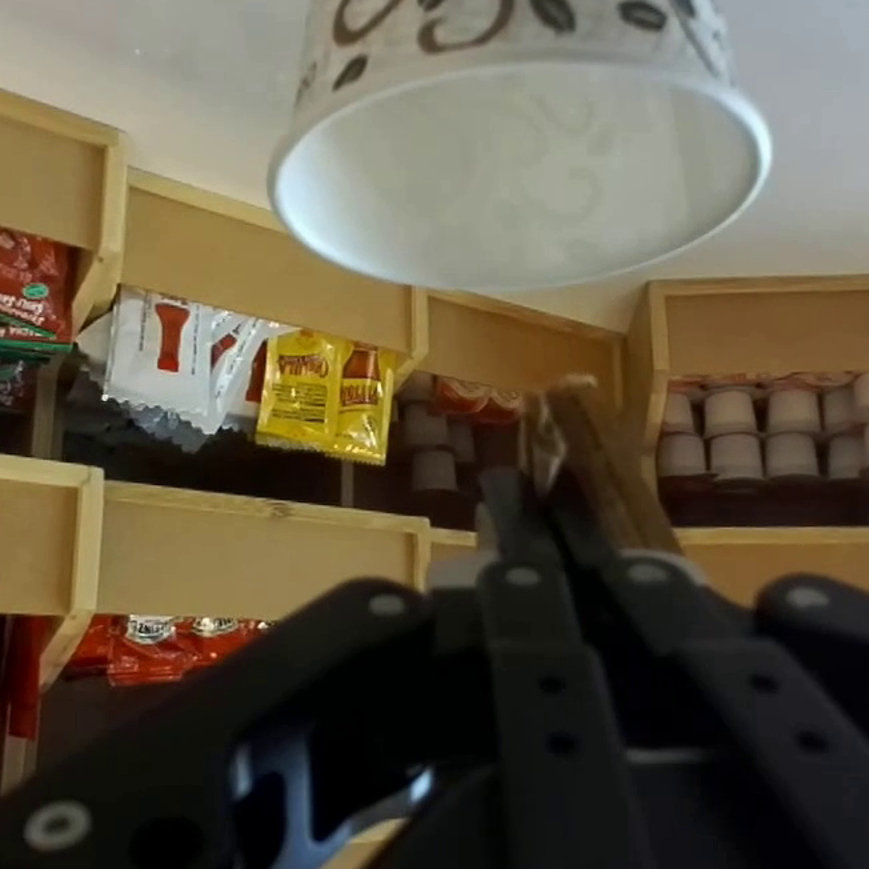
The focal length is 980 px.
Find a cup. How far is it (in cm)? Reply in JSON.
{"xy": [519, 176], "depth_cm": 21.2}
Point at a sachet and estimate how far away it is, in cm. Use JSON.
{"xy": [601, 453], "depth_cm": 15.8}
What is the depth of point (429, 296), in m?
0.516
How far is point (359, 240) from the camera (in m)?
0.204
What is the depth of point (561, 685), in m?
0.097
